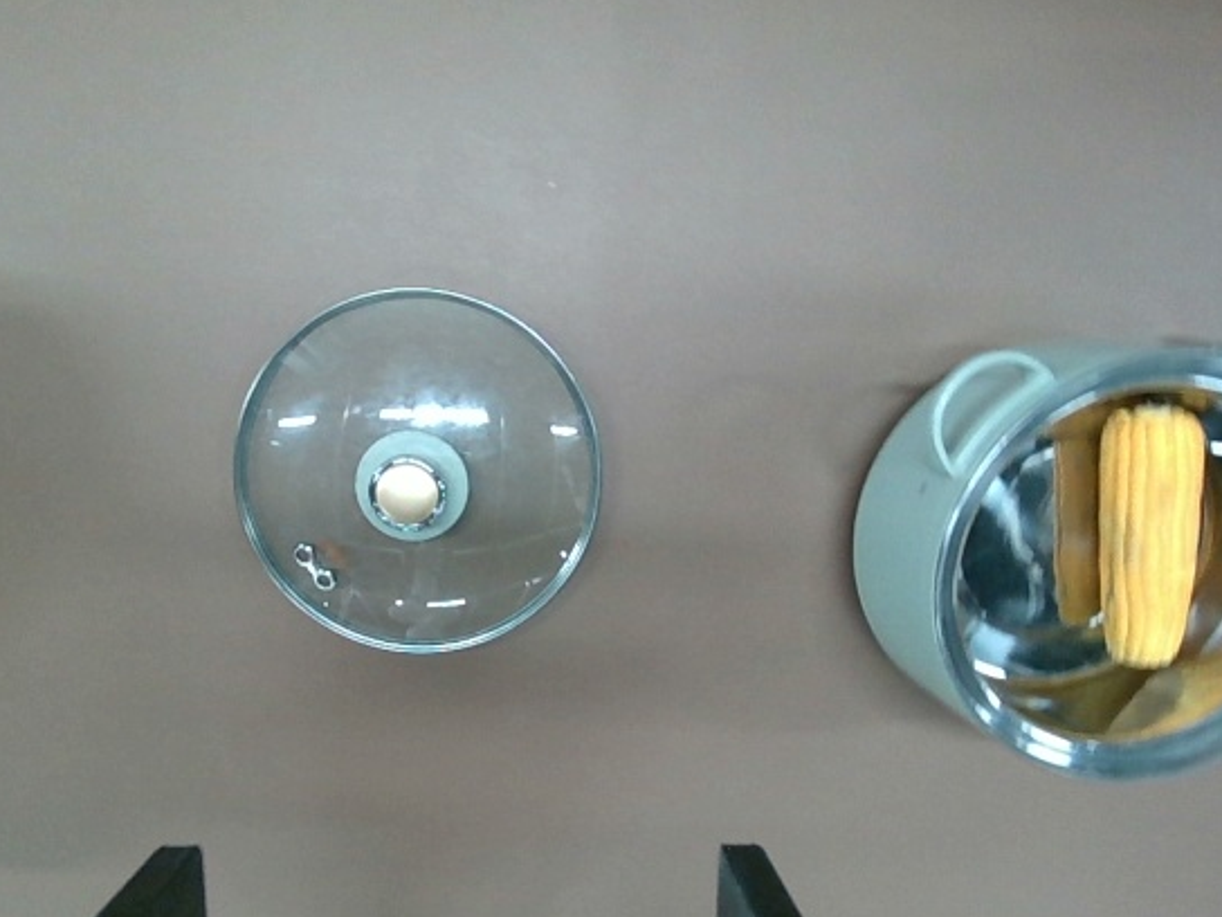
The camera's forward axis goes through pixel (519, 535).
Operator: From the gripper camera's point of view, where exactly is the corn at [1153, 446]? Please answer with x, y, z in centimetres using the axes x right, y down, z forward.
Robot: 36.3, -5.1, 49.4
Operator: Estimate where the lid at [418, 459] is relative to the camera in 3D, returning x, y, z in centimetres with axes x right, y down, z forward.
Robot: -6.1, -4.6, 53.1
